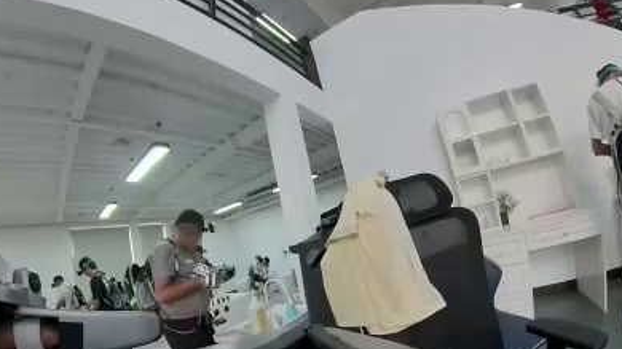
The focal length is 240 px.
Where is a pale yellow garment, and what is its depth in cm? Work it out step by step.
Position in the image: (377, 282)
Endpoints: (341, 211), (399, 330)
Size in the image = sqrt((399 - 341)**2 + (330 - 211)**2) = 132 px
Actual size ~ 39.0 cm
Depth = focal length * actual size / size in the image = 240 * 39.0 / 132 = 70.9 cm
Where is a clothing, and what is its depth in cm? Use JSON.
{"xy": [174, 265], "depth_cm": 140.0}
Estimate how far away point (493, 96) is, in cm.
169.5
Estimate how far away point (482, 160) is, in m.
1.787
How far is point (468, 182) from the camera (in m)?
1.915
